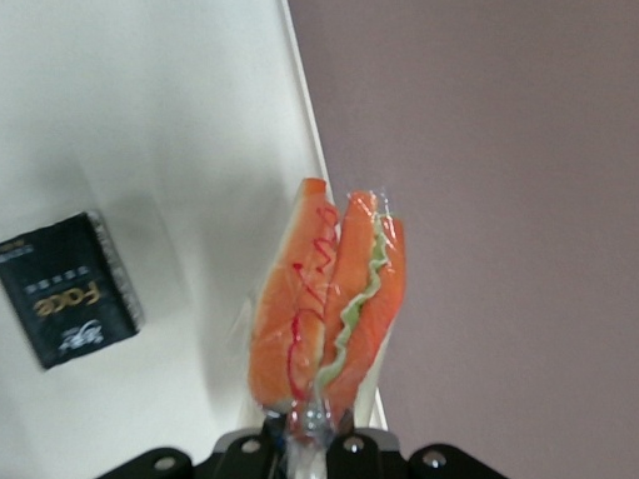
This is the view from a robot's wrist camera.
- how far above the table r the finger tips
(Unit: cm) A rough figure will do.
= 15
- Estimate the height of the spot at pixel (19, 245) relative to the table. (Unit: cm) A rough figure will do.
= 3
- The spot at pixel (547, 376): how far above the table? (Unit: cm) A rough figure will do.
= 0
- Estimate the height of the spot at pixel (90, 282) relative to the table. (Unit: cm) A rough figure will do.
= 3
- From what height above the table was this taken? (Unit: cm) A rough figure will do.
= 30
